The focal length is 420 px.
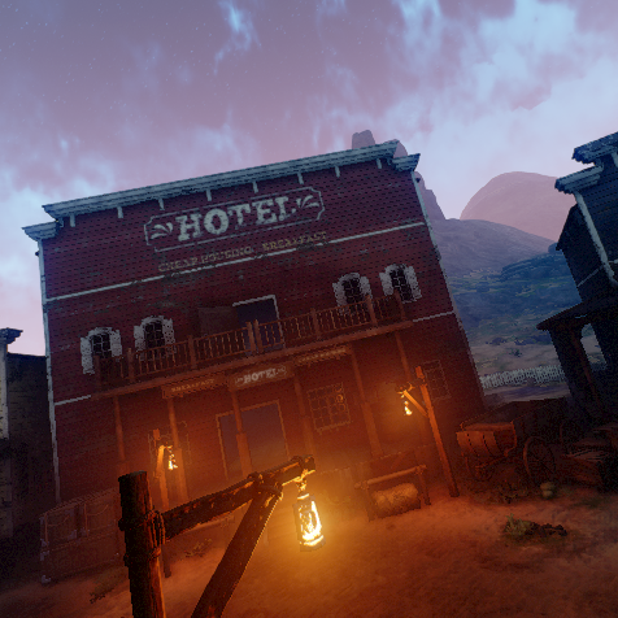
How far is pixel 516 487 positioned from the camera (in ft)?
33.7

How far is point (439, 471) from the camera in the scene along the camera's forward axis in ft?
43.4

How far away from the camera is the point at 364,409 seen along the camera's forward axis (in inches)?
533

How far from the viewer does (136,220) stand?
1732cm

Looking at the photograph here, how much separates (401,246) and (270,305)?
40.4 ft

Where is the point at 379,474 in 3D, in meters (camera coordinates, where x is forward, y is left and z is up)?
(13.36, -2.22, -5.06)

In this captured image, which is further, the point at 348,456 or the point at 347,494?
the point at 348,456

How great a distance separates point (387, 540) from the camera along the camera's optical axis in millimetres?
9636

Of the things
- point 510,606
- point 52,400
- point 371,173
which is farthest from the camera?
point 371,173

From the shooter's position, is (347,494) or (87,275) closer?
(347,494)

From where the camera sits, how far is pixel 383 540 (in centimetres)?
969

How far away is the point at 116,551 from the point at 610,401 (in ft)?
50.2

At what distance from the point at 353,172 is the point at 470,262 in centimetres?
6258

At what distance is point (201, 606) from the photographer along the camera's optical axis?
2998 mm

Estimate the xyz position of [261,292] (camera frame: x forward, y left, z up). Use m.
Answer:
(16.93, 1.90, 0.73)

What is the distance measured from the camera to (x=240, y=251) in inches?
677

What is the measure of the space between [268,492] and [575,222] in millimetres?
15905

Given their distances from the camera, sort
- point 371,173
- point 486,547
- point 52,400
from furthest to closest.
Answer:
point 371,173, point 52,400, point 486,547

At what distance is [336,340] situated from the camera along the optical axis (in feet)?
43.9

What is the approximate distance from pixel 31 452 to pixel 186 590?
10.7 metres

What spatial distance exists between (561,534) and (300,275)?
1181cm

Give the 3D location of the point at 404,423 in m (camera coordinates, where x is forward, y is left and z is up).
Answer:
(15.49, -3.50, -4.11)
